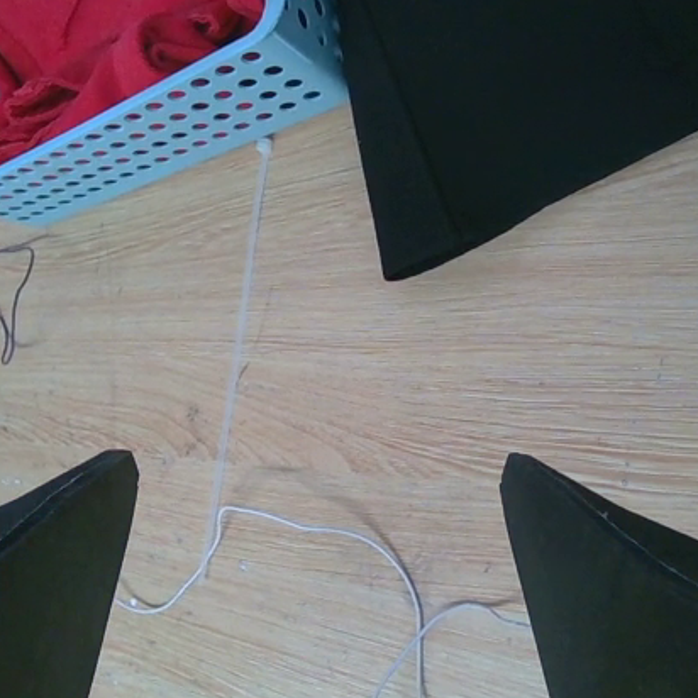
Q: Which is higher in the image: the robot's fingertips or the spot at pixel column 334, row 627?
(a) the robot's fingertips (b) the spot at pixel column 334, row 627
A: (a) the robot's fingertips
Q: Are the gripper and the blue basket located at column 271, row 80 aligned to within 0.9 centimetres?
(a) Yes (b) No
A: (b) No
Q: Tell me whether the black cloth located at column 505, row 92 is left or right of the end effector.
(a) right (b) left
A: (a) right
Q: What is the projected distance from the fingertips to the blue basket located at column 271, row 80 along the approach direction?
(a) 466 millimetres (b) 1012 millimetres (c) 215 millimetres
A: (c) 215 millimetres
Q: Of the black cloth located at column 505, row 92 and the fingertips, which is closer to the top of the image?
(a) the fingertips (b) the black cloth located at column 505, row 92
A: (b) the black cloth located at column 505, row 92
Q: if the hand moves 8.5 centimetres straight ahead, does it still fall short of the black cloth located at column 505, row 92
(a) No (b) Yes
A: (b) Yes
